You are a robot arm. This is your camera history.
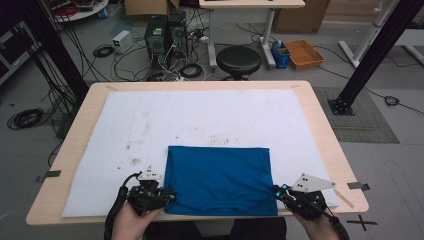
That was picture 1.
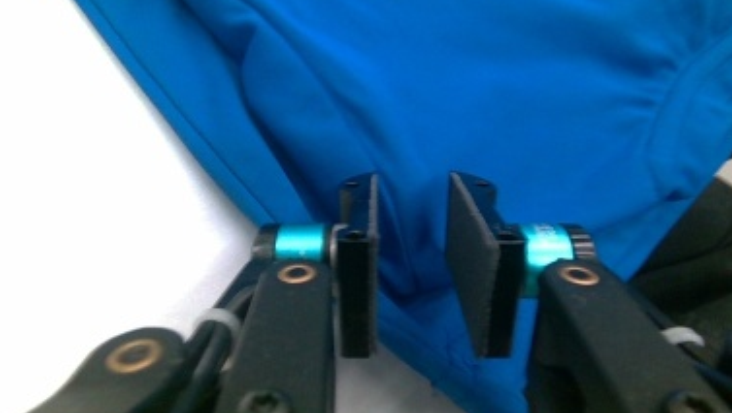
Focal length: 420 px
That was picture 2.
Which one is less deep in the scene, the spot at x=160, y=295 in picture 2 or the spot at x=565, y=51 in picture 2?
spot at x=160, y=295 in picture 2
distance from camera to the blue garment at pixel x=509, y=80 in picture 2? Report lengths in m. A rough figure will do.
0.14
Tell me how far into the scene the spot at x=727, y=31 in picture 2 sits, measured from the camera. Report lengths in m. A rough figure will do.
0.18
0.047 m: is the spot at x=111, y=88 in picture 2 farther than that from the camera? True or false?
true
